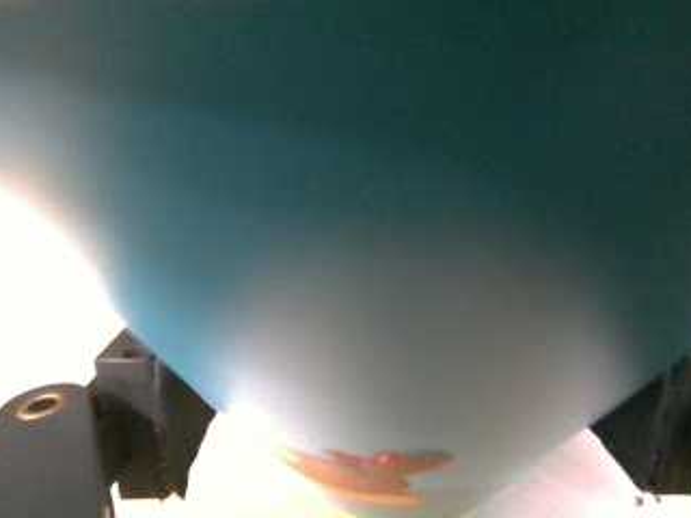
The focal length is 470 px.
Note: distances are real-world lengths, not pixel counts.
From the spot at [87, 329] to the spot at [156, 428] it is 14.3 cm.
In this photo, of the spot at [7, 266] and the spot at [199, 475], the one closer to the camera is the spot at [199, 475].
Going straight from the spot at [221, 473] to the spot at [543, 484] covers 10.3 cm.
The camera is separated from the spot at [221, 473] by 15.5 cm.
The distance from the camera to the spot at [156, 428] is 7.3 cm.
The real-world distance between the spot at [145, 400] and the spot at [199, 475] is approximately 9.9 cm.
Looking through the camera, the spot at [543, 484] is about 14.6 cm away.
